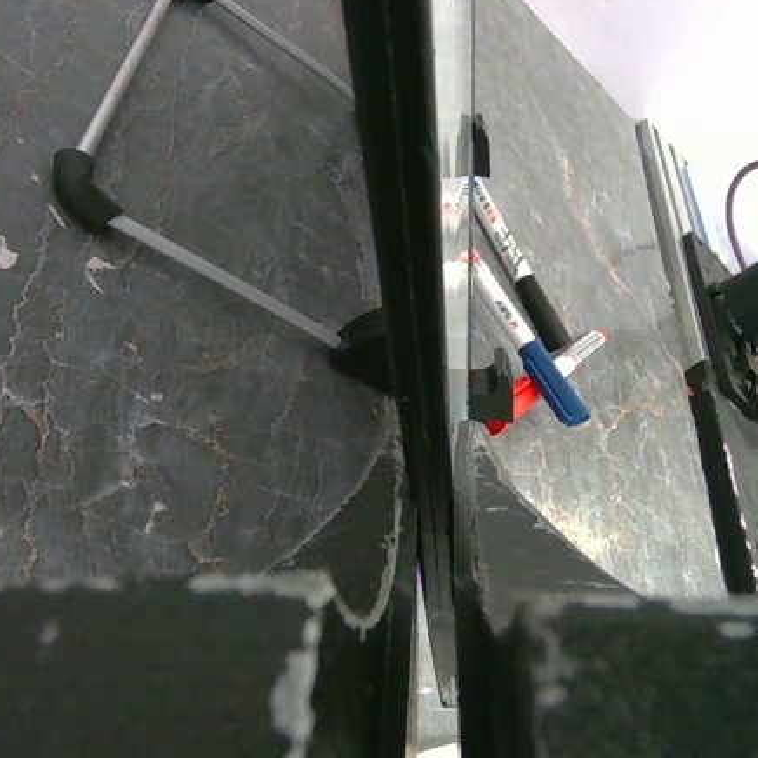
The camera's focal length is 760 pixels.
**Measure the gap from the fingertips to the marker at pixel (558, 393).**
About 7.2 in

